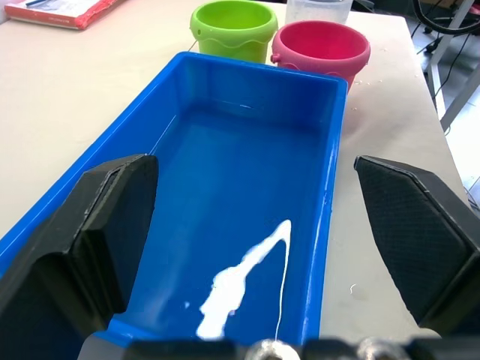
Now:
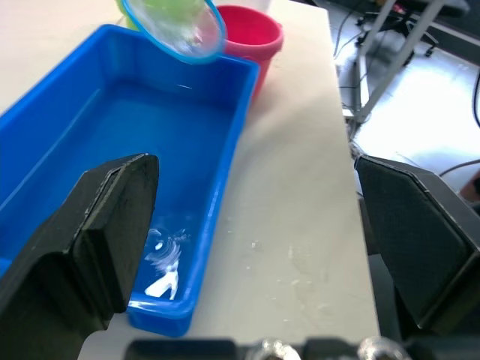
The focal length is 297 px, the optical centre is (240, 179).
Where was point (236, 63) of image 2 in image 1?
[323, 80]
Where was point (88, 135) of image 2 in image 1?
[168, 165]
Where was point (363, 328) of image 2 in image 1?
out of view
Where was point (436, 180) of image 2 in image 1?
on the gripper
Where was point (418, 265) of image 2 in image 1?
on the gripper
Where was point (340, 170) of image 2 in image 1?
hidden
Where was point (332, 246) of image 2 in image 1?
hidden
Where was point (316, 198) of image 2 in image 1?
hidden
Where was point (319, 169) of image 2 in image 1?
hidden
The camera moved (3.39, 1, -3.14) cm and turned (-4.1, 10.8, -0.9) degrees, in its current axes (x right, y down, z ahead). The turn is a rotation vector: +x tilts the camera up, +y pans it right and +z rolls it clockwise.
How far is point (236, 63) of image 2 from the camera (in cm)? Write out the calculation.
Match in image 1: (323, 80)
Lens distortion: small
Without the rotation = (323, 80) rotated by (4.1, -10.8, 0.9) degrees = (268, 61)
Parallax in x = 268 - 236 = 32 px
Pixels from centre = 268 - 240 = 28 px
Depth = (focal length · move right - pixels from centre · move ahead) / parallax = (297 · 3.39 - 28 · (-3.14)) / 32 = (1006.83 - (-87.92)) / 32 = 1094.75 / 32 = 34.2 cm
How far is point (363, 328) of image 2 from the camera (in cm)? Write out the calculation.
Match in image 1: out of view, so can't triangulate
Depth by eye ≈ 25.0 cm
